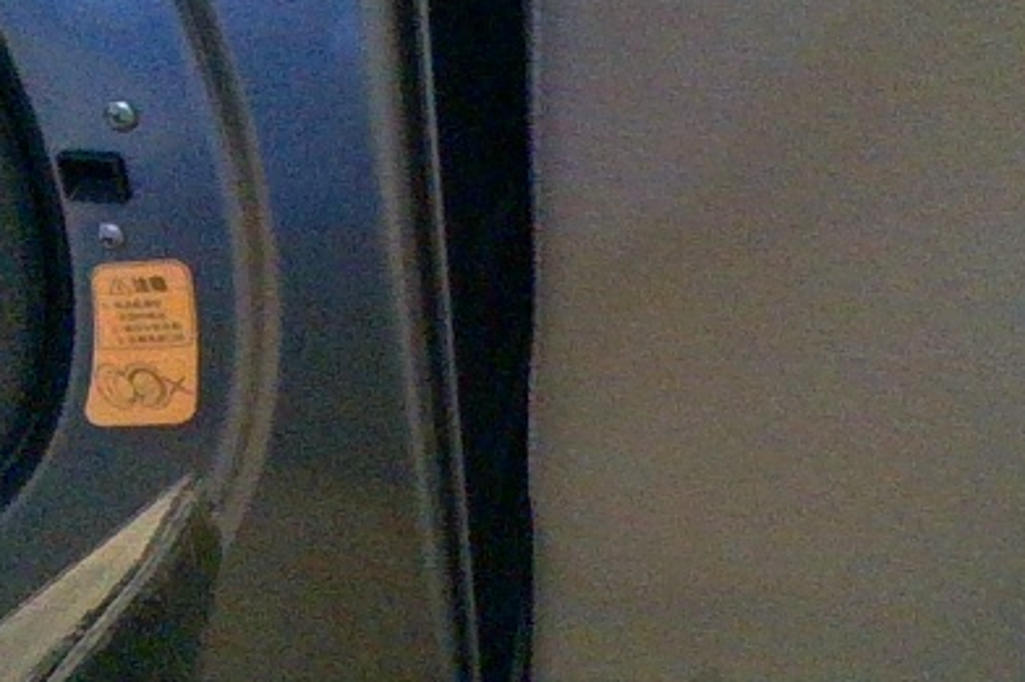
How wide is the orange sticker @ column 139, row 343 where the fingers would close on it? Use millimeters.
Looks like 31 millimeters.
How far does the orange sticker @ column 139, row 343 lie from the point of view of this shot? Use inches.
11.2 inches or so.
